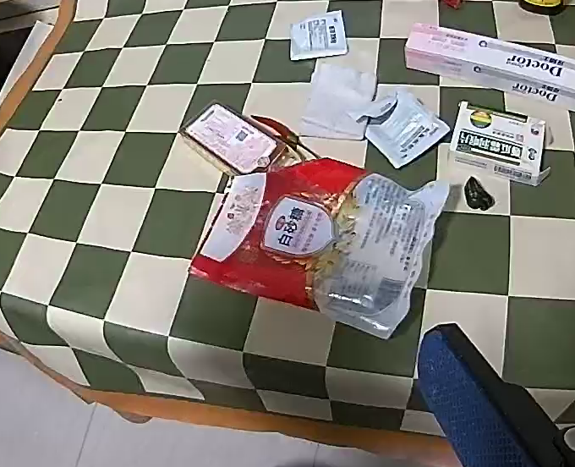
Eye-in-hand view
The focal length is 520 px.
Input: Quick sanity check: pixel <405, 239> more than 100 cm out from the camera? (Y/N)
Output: N.
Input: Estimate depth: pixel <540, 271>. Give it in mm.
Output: 433 mm.
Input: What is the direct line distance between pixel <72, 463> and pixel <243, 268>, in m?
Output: 1.127 m.
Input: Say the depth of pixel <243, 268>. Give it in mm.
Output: 494 mm.
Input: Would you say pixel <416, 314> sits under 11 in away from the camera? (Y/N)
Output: N.
